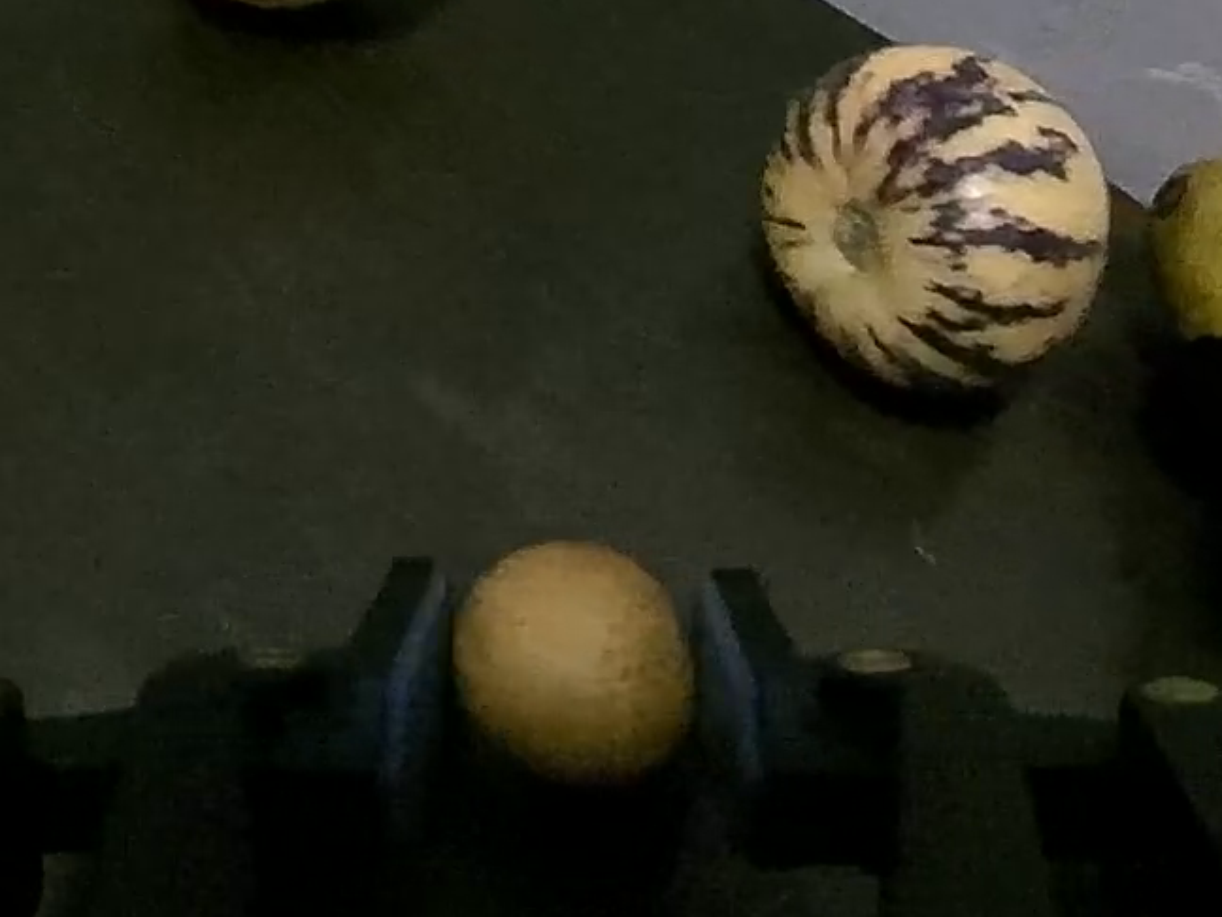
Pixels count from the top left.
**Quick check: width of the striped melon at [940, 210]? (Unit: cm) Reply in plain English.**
The real width of the striped melon at [940, 210] is roughly 4.9 cm.

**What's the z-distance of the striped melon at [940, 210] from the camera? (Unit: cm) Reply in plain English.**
Relative to the camera, the striped melon at [940, 210] sits at a depth of 18.8 cm.

